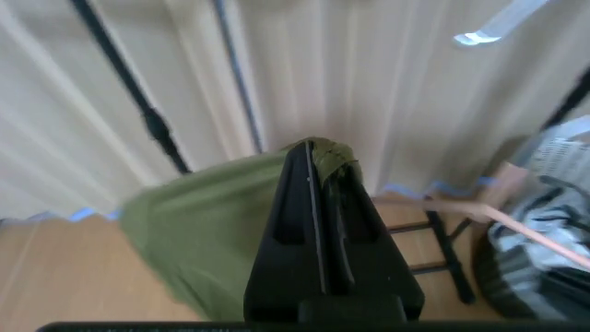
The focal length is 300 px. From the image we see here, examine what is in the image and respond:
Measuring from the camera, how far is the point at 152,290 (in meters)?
1.129

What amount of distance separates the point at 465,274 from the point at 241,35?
1.045m

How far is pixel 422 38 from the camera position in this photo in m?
0.698

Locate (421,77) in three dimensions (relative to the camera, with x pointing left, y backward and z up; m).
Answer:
(-0.349, -0.801, 0.233)

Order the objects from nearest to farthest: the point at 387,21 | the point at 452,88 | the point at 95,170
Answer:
the point at 387,21
the point at 452,88
the point at 95,170

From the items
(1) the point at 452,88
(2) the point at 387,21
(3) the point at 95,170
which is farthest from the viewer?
(3) the point at 95,170

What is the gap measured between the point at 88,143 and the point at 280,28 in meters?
0.716

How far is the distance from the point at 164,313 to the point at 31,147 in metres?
0.700

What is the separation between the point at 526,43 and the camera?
2.265 feet

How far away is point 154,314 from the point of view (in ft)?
3.533

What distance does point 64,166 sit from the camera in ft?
3.281

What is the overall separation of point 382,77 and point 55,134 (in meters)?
0.929

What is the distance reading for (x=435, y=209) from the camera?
3.758 ft

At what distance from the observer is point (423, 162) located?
1062 mm

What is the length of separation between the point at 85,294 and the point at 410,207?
4.319 feet

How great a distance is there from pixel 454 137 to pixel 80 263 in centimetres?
148.8

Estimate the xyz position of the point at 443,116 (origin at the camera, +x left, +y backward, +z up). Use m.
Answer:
(-0.445, -0.873, 0.139)

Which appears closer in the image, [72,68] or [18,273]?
[72,68]

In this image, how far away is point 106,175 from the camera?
1063mm

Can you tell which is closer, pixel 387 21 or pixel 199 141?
pixel 387 21

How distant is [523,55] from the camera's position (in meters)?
0.716

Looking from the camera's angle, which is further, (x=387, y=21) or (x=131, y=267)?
(x=131, y=267)

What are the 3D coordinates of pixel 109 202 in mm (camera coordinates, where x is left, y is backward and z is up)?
(739, -1212, -156)
